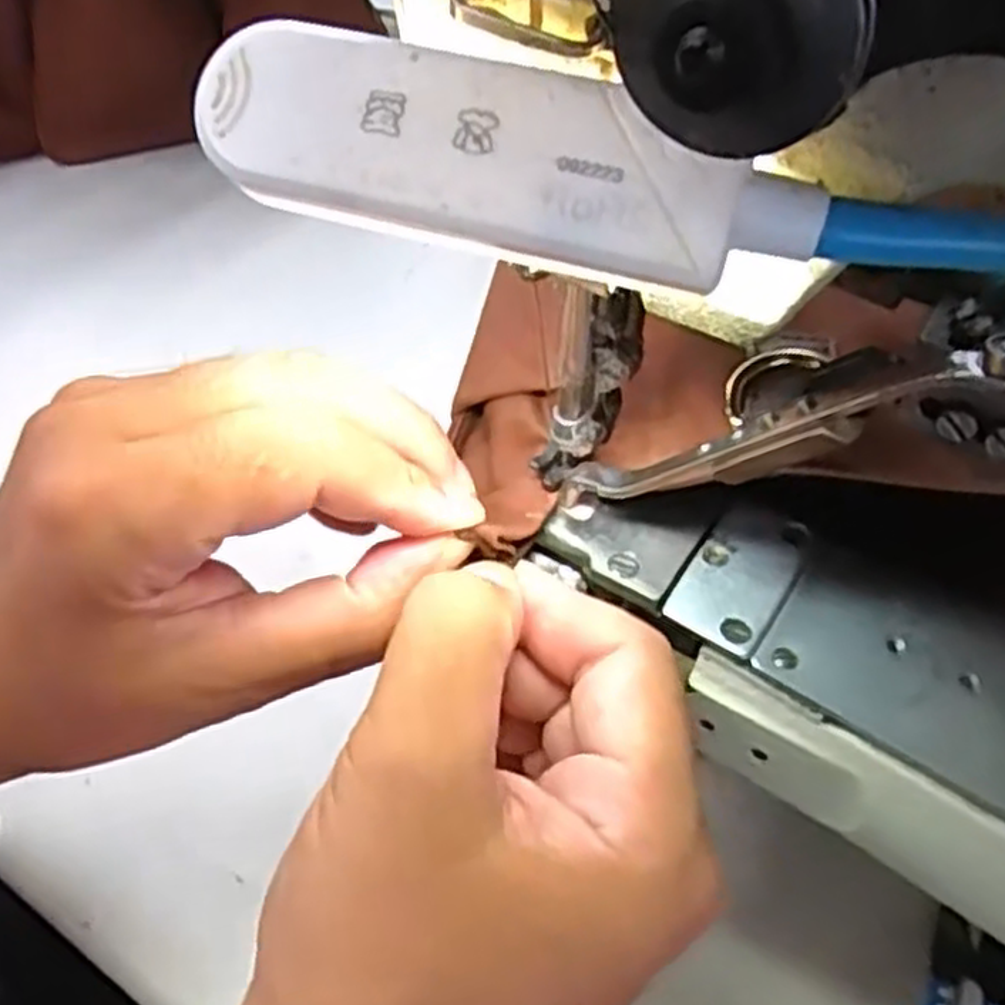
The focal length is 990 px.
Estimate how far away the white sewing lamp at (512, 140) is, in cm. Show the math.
Endpoints: (196, 84), (824, 228)
Actual span: about 8.6 cm
Apparent span = sqrt((824 - 196)^2 + (228 - 84)^2) = 644 px
Distance from the camera = focal length * actual span / apparent span = 990 * 8.6 / 644 = 13.2 cm
